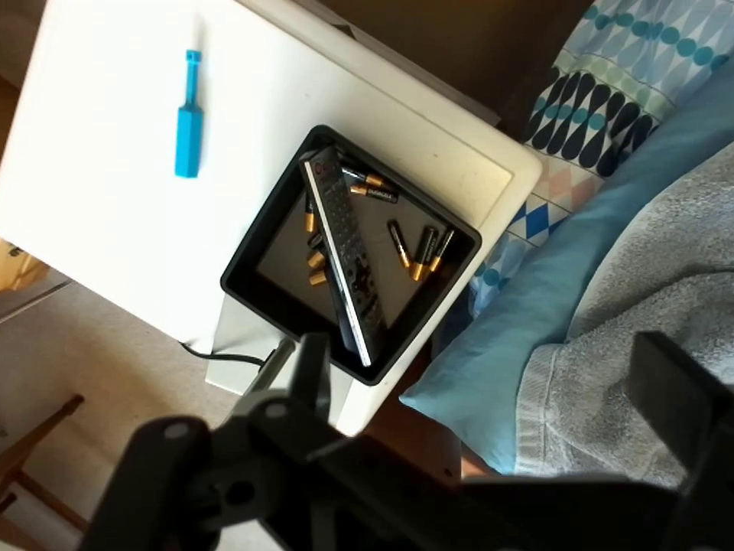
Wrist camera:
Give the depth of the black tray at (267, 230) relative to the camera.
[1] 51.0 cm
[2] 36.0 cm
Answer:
[1]
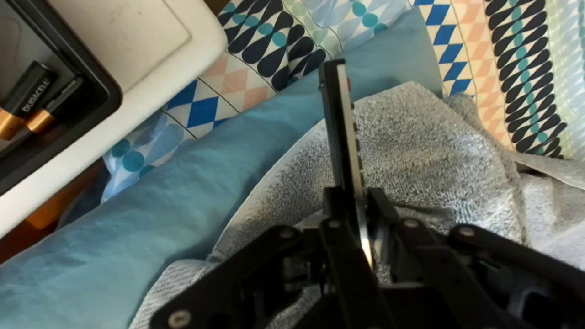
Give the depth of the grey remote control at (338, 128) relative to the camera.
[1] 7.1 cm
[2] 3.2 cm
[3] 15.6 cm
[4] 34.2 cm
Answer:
[3]
